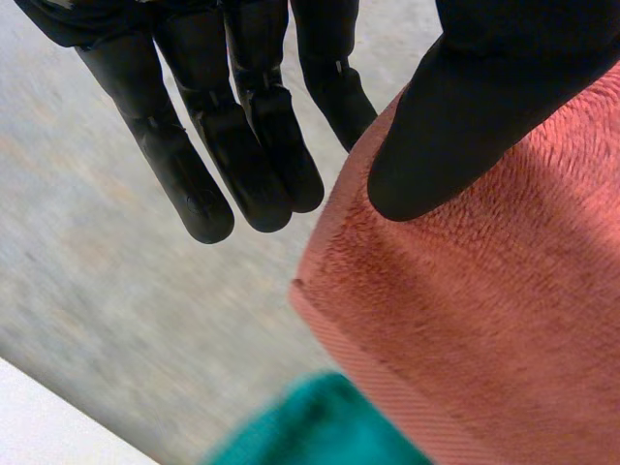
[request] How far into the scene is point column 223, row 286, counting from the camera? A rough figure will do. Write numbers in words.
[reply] Fifty-seven centimetres.
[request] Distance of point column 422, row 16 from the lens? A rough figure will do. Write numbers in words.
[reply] Sixty-two centimetres.
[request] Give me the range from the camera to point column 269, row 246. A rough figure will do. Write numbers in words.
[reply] Fifty-eight centimetres.
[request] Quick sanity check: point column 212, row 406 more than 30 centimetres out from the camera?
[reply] Yes.
